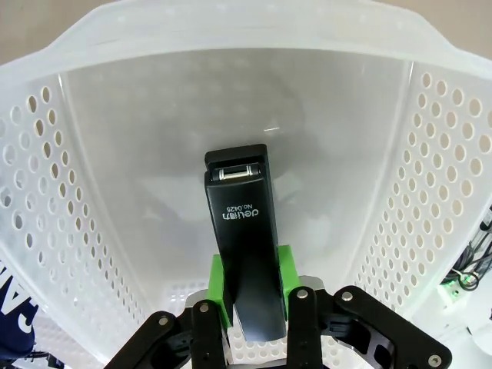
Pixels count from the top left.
Q1. How wide does the stapler measure? [centimetres]
A1. 2.7

